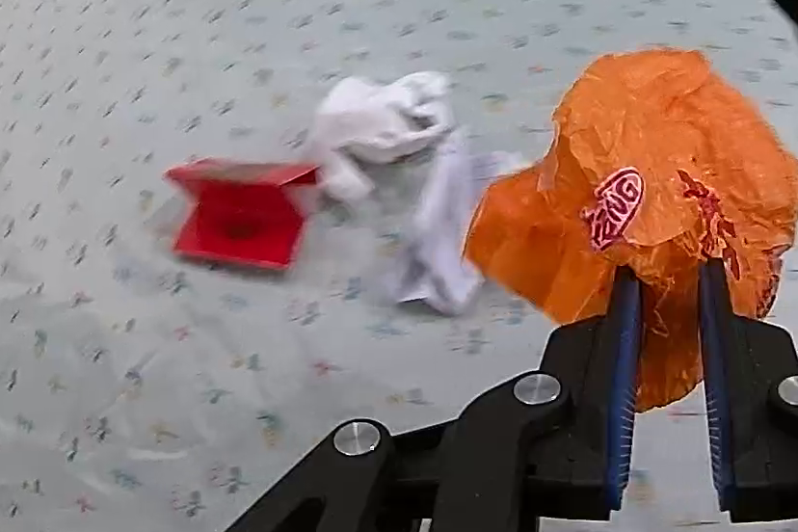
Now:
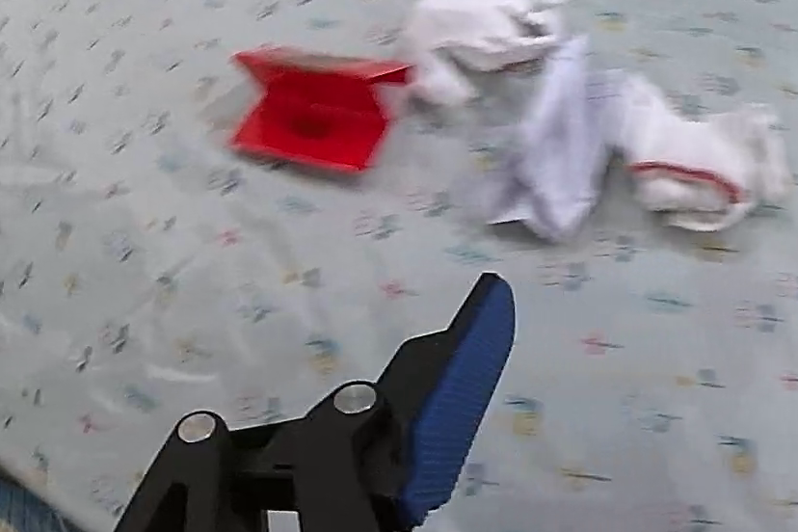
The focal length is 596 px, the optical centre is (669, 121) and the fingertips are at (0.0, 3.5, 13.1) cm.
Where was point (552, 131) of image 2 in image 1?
[443, 216]
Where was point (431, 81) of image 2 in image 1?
[336, 179]
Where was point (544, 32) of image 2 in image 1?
[430, 123]
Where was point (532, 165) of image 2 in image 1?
[428, 248]
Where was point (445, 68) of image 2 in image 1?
[348, 166]
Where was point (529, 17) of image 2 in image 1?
[416, 111]
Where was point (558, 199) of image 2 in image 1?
[453, 278]
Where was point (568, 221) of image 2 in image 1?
[463, 295]
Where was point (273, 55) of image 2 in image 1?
[198, 169]
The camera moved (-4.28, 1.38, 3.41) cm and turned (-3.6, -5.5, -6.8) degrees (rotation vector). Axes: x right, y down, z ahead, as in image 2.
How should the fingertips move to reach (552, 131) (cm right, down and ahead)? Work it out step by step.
In image 1: (443, 216)
Lens distortion: too large to triangulate
Depth by eye: about 27.9 cm
Right of the camera = (x - centre x) * depth / focal length = (552 - 669) * 27.9 / 596 = -5.5 cm
Down from the camera = (y - centre y) * depth / focal length = (131 - 121) * 27.9 / 596 = 0.5 cm
From the fingertips = (right, down, depth) - fingertips = (-5.5, 0.5, 27.9) - (0.0, 3.5, 13.1) = (-5.5, -3.0, 14.8) cm
Would closing now pinch that exact spot? no
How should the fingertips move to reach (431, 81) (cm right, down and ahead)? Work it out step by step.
In image 1: (336, 179)
Lens distortion: too large to triangulate
Depth by eye: about 31.0 cm
Right of the camera: about -13.2 cm
Down from the camera: about -2.2 cm
From the fingertips = (right, down, depth) - fingertips = (-13.2, -2.2, 31.0) - (0.0, 3.5, 13.1) = (-13.2, -5.7, 17.9) cm
Would closing now pinch that exact spot? no
